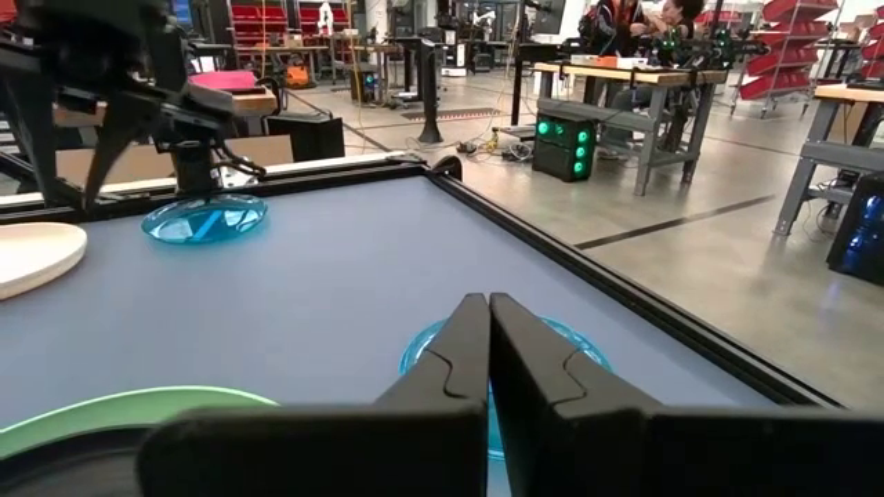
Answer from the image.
TCP move to the green plate @ <136, 407> (L/R, U/D, F/B) - 0.206 m to the left; 0.138 m down; 0.130 m forward
